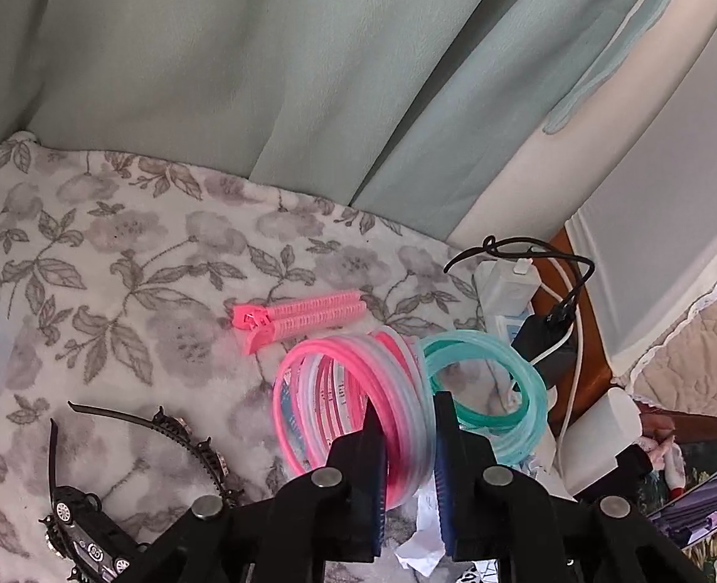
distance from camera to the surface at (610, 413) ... 26.0 cm.
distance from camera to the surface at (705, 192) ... 20.6 cm.
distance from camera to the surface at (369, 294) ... 35.2 cm.
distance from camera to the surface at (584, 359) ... 30.5 cm.
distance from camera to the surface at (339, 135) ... 32.0 cm.
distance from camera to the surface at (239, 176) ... 36.7 cm.
